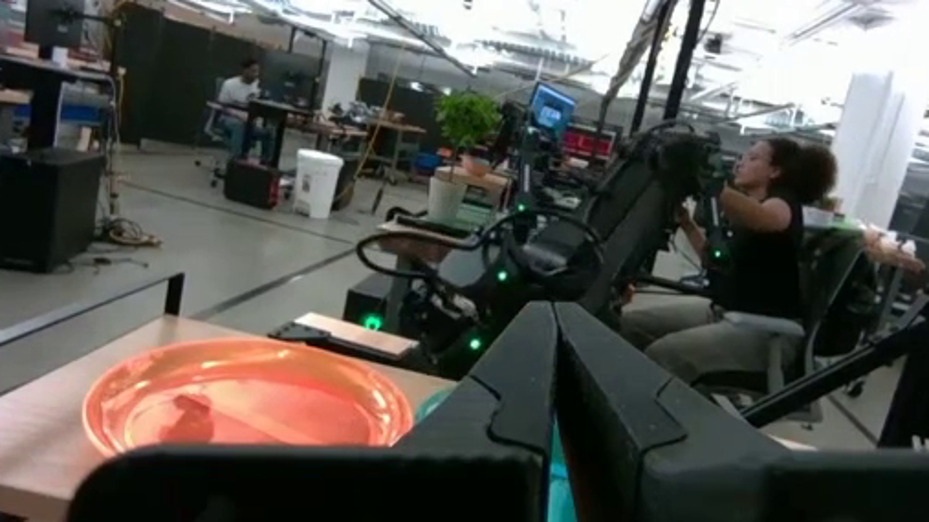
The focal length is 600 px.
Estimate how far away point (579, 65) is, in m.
5.178
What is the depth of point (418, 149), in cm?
577.6
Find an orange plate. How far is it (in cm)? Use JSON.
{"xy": [229, 389], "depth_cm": 34.8}
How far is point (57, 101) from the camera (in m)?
3.639
